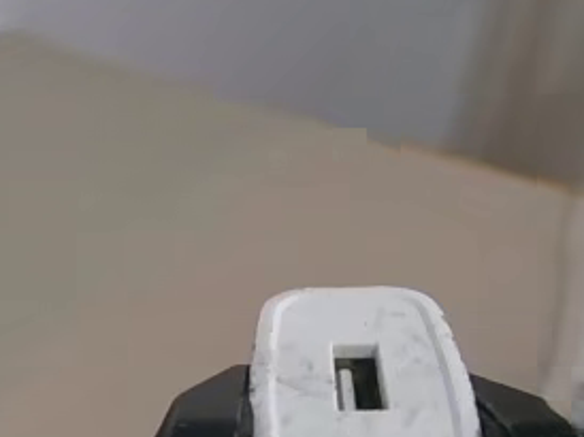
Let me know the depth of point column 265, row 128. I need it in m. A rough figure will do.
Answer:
0.82 meters
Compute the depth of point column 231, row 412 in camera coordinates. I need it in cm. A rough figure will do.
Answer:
8 centimeters
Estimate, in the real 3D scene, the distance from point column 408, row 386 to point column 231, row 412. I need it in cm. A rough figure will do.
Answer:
2 centimeters
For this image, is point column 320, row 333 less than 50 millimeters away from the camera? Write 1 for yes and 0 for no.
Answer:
0
